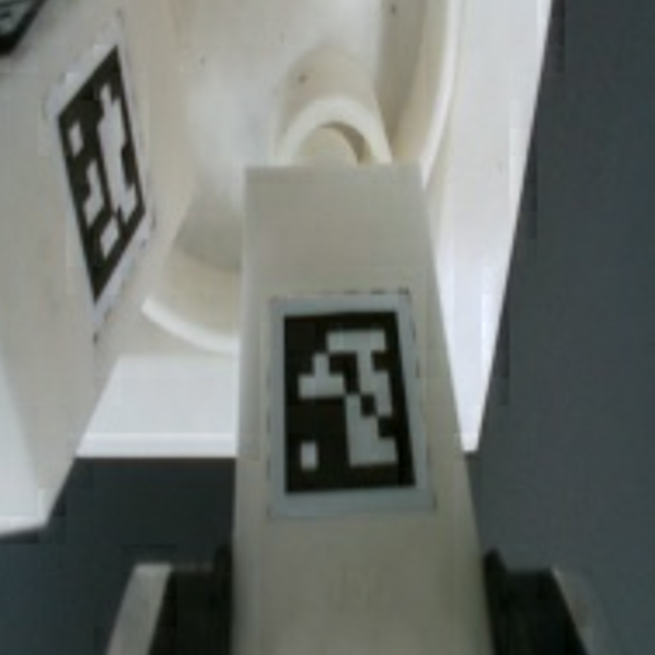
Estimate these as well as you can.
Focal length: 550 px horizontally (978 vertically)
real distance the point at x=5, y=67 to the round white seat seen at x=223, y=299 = 84 mm.
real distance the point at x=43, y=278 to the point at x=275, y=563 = 43 mm.
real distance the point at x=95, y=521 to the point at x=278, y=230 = 144 mm.
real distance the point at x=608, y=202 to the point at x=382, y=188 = 115 mm.
